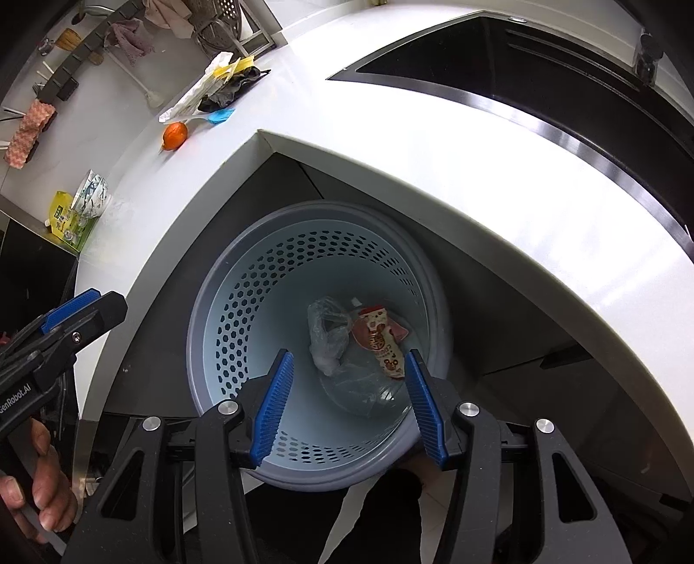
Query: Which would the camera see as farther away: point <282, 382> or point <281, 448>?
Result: Point <281, 448>
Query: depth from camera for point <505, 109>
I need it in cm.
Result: 13.2 centimetres
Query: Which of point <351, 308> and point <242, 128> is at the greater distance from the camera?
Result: Point <351, 308>
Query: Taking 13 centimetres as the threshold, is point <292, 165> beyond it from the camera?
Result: Yes
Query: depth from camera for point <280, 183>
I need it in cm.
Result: 28.6 centimetres
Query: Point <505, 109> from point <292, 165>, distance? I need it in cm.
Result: 23.4 centimetres
